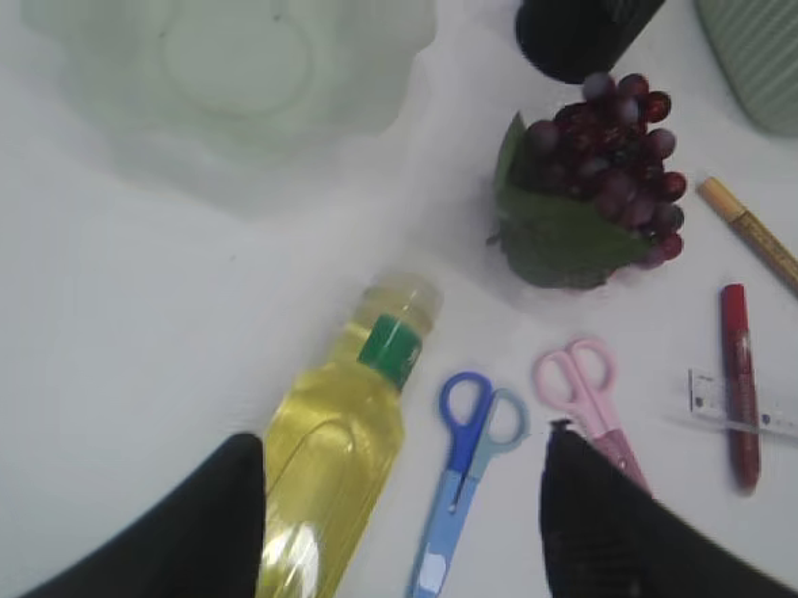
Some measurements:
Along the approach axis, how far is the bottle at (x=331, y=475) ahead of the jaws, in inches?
approximately 5.4 in
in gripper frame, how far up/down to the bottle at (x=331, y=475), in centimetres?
9.7 cm down
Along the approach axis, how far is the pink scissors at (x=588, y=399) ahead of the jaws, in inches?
approximately 9.2 in
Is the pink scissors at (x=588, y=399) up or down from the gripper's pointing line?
down
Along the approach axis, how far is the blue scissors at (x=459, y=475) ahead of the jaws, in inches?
approximately 7.5 in
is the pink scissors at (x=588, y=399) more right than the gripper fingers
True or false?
true
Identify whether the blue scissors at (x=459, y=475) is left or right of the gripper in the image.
right
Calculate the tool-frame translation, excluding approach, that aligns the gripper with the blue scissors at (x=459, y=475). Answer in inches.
1.3 in to the right and 5.3 in down
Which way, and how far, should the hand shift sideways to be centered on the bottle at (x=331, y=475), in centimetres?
2.9 cm to the left
